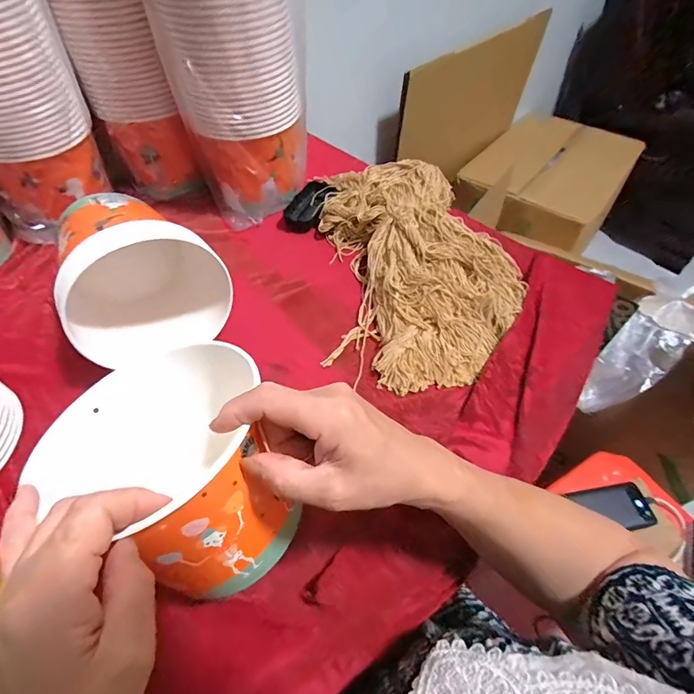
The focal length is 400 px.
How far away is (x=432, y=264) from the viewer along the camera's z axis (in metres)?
0.513

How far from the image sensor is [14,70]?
47.4cm

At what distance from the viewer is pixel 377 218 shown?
1.936 feet

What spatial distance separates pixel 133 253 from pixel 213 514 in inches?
15.40

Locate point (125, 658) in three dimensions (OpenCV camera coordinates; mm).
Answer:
(-92, 129, 167)

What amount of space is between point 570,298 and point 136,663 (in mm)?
547

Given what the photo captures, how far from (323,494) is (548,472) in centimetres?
94.2

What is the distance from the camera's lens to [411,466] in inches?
9.82

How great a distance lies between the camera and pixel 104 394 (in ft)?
1.096

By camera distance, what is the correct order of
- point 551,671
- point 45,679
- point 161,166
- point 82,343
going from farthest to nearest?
point 161,166 > point 82,343 > point 551,671 > point 45,679

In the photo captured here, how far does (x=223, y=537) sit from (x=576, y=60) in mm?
2392

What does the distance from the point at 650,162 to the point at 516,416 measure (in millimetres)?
2021

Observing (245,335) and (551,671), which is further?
(245,335)

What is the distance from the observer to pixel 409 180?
61.5 cm

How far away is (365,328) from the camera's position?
0.513m

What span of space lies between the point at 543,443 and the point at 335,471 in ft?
0.937

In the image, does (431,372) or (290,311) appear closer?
(431,372)

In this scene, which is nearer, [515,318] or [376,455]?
[376,455]

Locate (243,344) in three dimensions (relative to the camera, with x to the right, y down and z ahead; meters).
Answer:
(-0.127, -0.003, 0.496)

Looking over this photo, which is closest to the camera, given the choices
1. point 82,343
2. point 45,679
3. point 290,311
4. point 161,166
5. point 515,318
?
point 45,679

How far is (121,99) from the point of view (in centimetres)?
57.2

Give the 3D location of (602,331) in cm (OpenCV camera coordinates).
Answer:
(31.6, -1.9, 49.9)

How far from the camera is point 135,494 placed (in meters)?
0.206
